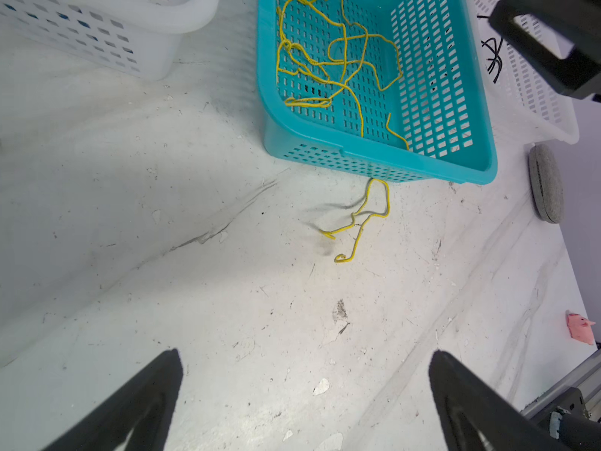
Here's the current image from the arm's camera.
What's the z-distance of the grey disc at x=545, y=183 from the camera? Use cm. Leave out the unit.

49

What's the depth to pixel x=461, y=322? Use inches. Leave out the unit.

13

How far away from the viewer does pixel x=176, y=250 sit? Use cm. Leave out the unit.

22

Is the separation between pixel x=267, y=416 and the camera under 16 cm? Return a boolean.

false

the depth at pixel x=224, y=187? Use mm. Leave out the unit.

244

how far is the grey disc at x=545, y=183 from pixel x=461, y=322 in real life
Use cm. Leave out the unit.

36

